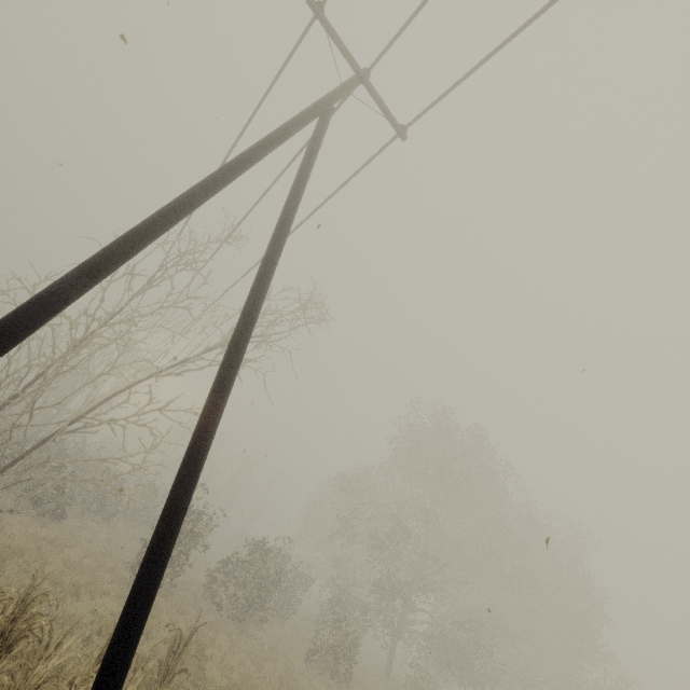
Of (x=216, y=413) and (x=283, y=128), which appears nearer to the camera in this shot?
(x=216, y=413)

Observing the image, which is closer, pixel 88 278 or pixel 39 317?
pixel 39 317

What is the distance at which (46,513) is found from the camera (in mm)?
15344

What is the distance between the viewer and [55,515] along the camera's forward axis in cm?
1561

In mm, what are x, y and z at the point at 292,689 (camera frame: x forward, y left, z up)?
(12141, 1840, -12122)

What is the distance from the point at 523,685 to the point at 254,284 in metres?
31.2

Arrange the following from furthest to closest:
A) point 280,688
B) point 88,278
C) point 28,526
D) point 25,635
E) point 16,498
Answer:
1. point 16,498
2. point 28,526
3. point 280,688
4. point 25,635
5. point 88,278

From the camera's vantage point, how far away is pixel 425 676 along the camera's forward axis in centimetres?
1942

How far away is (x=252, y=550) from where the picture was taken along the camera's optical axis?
17.0 metres

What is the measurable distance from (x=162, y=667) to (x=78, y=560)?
313 inches

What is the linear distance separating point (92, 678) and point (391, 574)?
18.8 metres

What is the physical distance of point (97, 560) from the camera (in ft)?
45.5

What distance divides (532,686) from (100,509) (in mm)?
28638

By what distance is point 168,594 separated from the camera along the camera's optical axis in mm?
14273

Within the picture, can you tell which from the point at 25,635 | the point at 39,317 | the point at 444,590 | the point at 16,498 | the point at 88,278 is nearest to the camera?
the point at 39,317

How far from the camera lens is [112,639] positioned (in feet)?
10.8

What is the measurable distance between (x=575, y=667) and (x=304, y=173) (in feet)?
102

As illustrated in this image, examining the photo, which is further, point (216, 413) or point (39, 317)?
point (216, 413)

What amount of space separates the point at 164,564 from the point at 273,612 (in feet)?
79.5

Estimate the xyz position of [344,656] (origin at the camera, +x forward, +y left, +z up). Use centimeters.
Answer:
(1600, 3, -1443)

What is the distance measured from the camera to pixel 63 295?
137 inches
